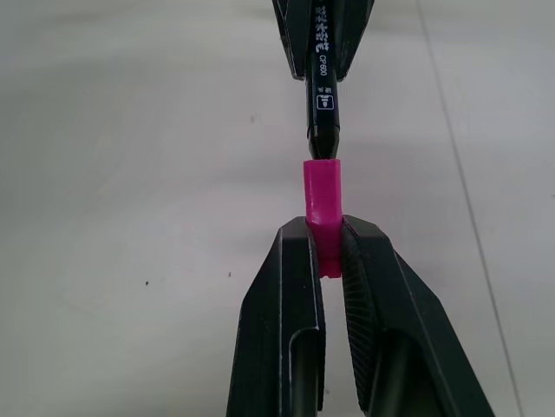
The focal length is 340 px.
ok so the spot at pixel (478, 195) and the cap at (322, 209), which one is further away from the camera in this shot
spot at pixel (478, 195)
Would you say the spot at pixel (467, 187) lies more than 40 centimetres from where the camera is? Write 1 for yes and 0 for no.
0
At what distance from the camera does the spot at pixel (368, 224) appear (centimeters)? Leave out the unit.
9.0
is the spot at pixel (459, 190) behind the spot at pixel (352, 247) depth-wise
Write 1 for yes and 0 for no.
1
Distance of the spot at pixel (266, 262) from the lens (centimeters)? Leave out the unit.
7.6
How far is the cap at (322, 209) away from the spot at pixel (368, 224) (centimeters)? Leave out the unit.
1.3
